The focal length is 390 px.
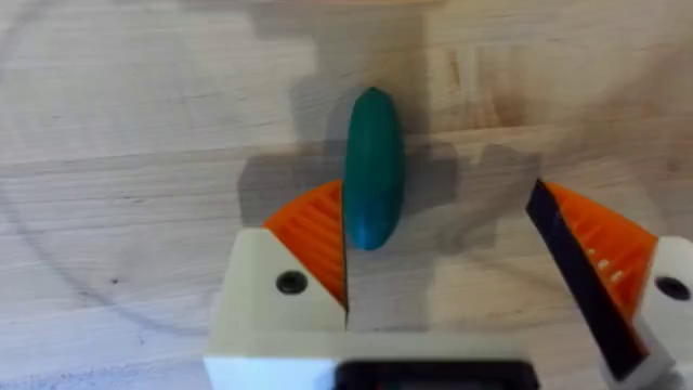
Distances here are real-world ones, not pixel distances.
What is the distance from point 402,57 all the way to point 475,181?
0.087 meters

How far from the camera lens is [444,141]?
0.231 meters

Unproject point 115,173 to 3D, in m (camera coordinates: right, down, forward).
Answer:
(-0.119, -0.013, 0.205)

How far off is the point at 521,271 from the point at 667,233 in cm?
11.6

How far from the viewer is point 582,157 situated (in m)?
0.255

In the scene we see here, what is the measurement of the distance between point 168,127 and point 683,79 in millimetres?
313

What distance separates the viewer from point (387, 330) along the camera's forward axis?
0.263 metres

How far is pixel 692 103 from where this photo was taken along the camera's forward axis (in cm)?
25.6

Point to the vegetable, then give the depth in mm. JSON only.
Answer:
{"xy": [374, 167], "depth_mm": 190}

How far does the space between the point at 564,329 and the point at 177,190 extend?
0.281 metres

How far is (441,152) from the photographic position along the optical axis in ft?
0.764

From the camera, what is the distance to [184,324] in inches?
9.39

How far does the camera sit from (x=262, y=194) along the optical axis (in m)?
0.221

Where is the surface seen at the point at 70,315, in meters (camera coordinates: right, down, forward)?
(-0.157, 0.067, 0.227)

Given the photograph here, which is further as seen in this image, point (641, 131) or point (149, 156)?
point (641, 131)

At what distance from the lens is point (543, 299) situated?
27.6cm

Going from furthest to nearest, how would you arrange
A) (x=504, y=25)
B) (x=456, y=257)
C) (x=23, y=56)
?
(x=456, y=257), (x=504, y=25), (x=23, y=56)

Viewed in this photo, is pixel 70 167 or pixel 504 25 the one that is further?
pixel 504 25
